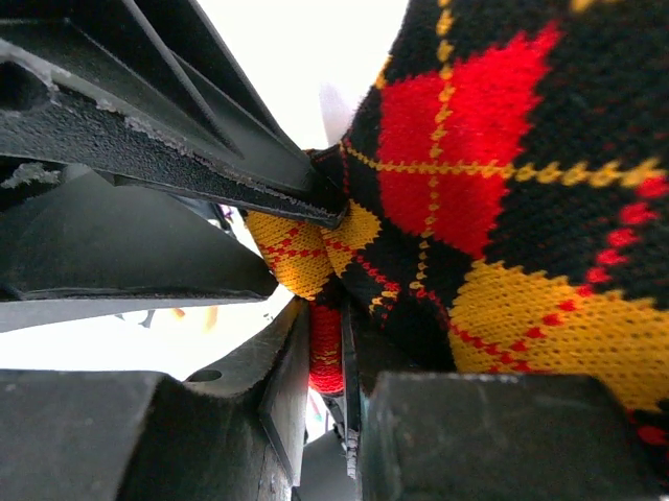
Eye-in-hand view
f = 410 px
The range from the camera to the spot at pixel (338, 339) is 132 millimeters.
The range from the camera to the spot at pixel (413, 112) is 67 millimeters.
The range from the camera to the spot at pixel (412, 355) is 100 millimeters.
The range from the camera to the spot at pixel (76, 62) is 75 millimeters.
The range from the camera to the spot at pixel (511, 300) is 64 millimeters.
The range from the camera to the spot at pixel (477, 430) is 31 millimeters.
